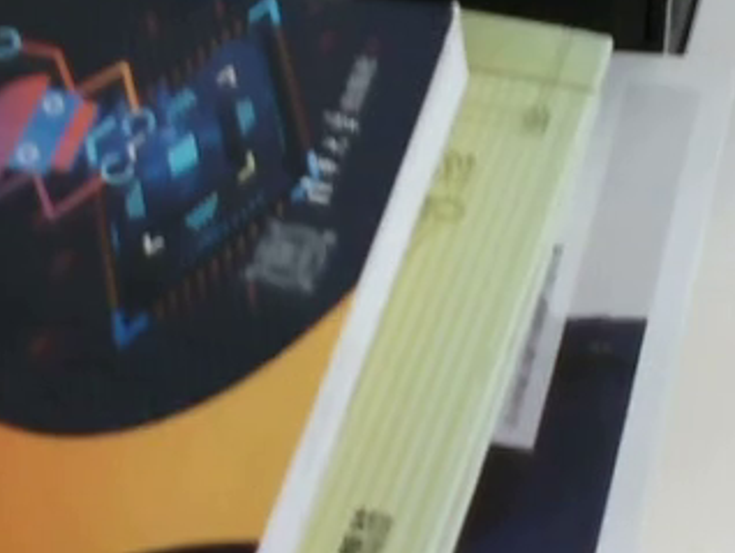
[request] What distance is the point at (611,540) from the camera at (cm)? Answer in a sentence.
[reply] The picture puts the point at (611,540) at a depth of 29.1 centimetres.
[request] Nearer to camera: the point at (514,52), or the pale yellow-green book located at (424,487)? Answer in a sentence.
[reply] Comparing the point at (514,52) with the pale yellow-green book located at (424,487), the nearer to the camera is the pale yellow-green book located at (424,487).
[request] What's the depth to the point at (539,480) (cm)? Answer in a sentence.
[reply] The point at (539,480) is at a depth of 30.0 centimetres.
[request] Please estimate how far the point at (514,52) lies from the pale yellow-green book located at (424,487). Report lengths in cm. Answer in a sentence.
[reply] Between the point at (514,52) and the pale yellow-green book located at (424,487), the distance is 10.5 centimetres.
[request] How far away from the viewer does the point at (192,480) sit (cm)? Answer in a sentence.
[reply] The point at (192,480) sits 23.5 centimetres from the camera.
